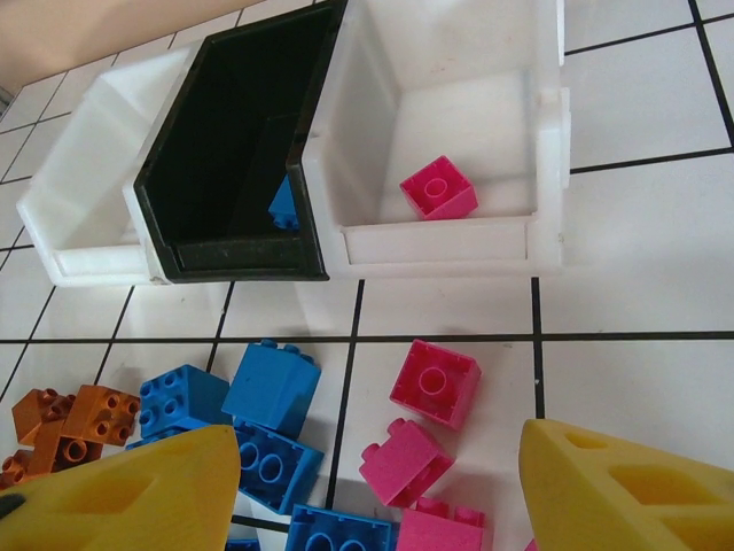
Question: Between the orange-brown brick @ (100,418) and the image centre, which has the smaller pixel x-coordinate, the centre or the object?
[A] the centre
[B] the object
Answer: B

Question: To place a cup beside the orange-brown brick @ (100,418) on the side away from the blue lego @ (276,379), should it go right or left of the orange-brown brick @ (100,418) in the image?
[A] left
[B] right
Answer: A

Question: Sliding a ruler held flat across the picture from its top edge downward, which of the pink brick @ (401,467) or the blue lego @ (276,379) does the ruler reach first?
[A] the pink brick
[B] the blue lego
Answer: B

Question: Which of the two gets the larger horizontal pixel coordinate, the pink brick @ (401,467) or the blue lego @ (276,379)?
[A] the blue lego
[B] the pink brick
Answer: B

